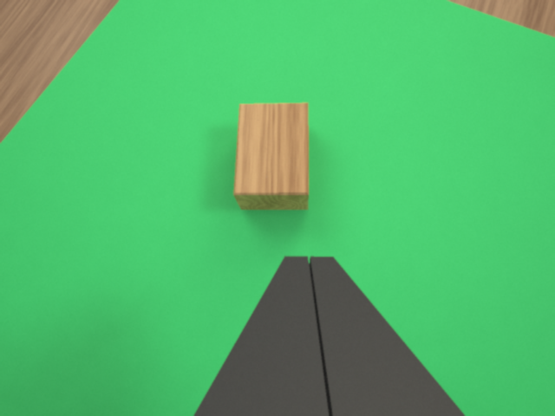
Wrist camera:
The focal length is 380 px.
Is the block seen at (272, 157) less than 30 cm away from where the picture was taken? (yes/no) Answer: Yes.
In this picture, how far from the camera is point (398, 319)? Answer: 21.4 cm.
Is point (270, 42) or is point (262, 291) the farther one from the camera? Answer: Point (270, 42).
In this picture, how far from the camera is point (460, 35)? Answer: 27.0 cm.
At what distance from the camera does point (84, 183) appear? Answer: 25.4 cm.
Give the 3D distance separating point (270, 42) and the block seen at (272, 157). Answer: 11.1 cm.
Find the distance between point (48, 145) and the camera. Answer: 26.5 cm.
